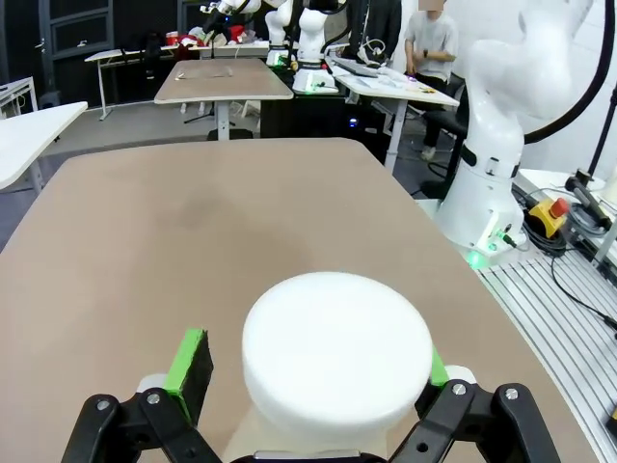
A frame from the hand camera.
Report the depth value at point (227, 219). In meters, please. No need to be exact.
0.43 meters
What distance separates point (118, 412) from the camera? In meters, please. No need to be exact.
0.09 meters
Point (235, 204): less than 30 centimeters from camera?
No
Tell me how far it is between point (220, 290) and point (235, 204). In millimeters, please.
159 millimeters
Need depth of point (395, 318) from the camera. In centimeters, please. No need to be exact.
10 centimeters
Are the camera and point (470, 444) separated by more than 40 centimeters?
No
